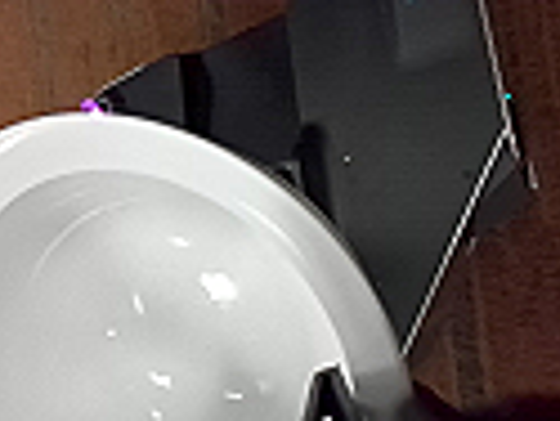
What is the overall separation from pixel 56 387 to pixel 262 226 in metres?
0.111

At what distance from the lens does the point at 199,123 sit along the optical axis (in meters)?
0.636

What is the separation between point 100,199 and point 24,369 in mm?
76

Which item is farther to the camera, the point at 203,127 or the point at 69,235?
the point at 203,127

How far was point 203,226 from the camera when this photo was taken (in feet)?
0.534

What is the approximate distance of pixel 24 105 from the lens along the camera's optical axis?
1.266 metres

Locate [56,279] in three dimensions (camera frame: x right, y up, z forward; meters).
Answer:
(-0.091, -0.028, 0.169)

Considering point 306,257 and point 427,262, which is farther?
point 427,262

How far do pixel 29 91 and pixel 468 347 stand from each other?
1356 mm

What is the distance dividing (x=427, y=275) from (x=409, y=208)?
0.241 feet

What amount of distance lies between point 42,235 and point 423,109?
39.0 cm

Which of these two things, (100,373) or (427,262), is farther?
(427,262)

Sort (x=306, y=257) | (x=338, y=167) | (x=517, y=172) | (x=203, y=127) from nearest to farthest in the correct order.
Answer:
(x=306, y=257) < (x=517, y=172) < (x=338, y=167) < (x=203, y=127)

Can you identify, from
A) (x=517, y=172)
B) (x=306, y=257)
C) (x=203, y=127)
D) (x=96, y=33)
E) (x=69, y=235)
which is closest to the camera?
(x=306, y=257)

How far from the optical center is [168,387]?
0.566 ft

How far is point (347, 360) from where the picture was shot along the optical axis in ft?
0.461

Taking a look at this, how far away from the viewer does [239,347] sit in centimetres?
16.7

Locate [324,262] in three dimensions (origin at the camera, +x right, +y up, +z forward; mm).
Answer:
(16, -18, 141)

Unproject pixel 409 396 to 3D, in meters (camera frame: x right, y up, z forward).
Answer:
(0.043, -0.062, 0.132)

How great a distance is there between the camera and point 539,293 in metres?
0.638

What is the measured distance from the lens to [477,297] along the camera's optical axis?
0.682 m

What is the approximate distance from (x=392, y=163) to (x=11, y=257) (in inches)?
14.67

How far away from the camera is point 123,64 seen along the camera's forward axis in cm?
105.1
